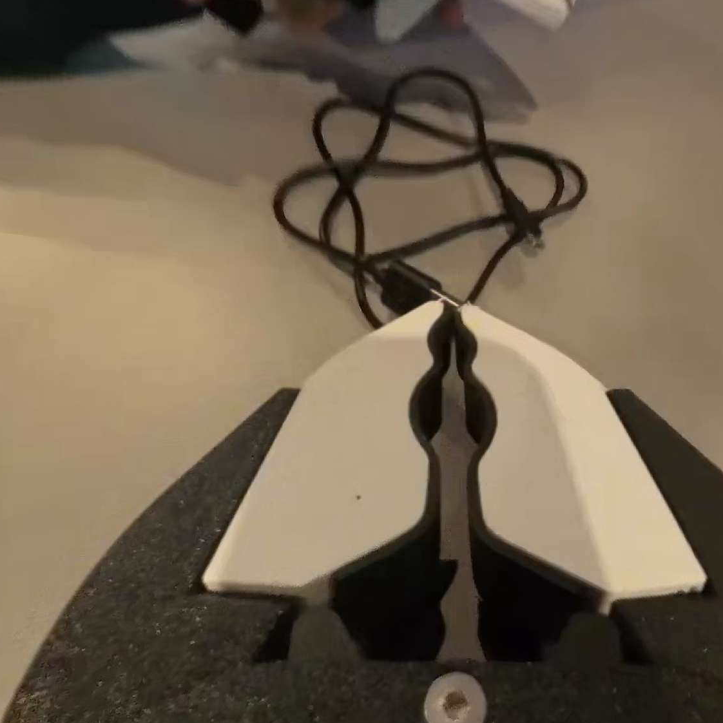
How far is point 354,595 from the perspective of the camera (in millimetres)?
67

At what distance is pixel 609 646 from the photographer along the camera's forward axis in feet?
0.172

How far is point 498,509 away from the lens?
7.0cm

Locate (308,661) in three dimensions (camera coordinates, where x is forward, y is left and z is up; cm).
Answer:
(5.7, 0.4, -3.2)

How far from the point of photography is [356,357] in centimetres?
10.5

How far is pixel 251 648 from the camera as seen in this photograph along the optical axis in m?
0.060

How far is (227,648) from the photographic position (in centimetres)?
6.1

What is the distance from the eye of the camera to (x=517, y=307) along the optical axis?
200 millimetres

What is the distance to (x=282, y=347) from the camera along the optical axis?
19.3cm

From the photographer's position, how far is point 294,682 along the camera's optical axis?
53mm
